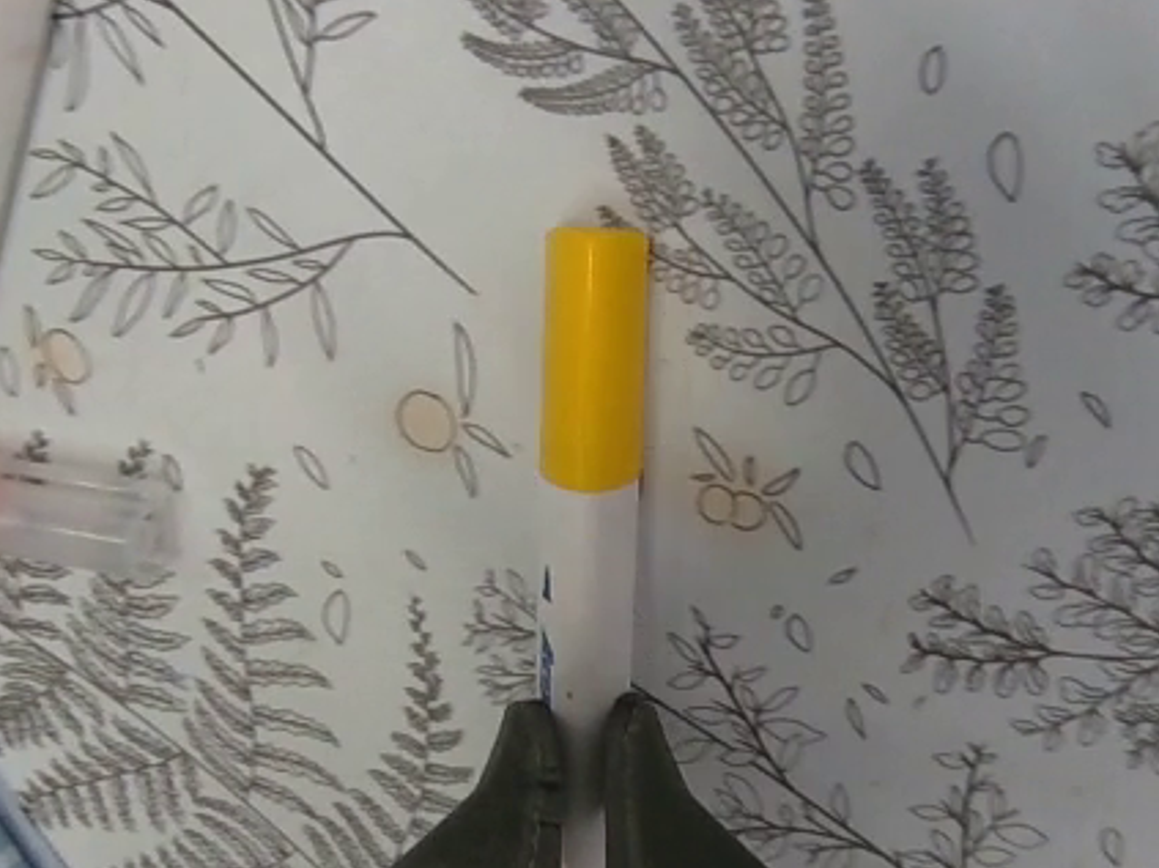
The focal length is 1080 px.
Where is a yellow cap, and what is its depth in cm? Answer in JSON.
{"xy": [595, 269], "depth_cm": 12.3}
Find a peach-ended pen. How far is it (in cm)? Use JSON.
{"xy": [36, 510], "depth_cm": 15.5}
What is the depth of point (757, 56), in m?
0.12
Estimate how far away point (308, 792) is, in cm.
17.0
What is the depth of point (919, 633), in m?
0.14
